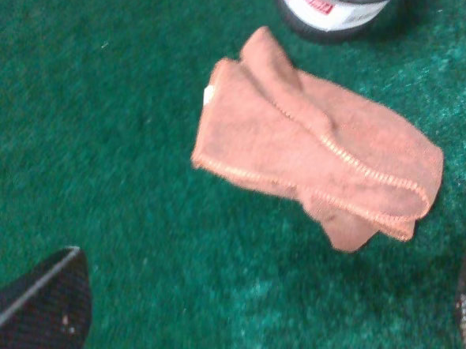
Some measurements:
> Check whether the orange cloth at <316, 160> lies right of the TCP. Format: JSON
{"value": true}
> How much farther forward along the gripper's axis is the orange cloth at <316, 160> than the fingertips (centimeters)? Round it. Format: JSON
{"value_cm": 18}
